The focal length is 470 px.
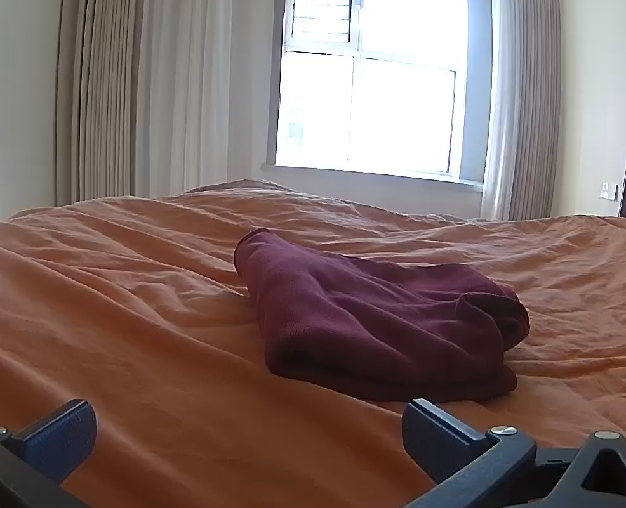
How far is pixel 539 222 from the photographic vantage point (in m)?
1.086

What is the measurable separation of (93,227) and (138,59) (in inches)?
100.07

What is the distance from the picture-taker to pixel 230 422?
0.249 meters

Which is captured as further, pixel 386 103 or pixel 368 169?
pixel 386 103

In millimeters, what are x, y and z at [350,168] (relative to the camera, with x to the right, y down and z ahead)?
(253, -561, 3085)

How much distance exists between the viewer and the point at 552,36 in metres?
2.733

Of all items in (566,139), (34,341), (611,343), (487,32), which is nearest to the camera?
(34,341)

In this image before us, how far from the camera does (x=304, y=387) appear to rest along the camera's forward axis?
0.275 meters

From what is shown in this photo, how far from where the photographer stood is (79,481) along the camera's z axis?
19.6 centimetres

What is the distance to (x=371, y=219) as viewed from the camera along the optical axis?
95.9 centimetres

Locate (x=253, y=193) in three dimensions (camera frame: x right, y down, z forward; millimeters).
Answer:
(-111, -114, 885)

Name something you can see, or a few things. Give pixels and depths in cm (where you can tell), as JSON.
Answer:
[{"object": "orange bedspread", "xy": [52, 334], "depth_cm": 28.5}, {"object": "dark red garment", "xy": [375, 326]}]

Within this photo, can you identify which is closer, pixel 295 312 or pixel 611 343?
pixel 295 312

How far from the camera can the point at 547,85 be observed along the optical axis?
280.4cm

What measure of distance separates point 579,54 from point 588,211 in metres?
1.028

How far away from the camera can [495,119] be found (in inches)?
115.59

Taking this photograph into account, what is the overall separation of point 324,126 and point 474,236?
2831 mm

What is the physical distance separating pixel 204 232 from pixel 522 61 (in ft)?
9.411
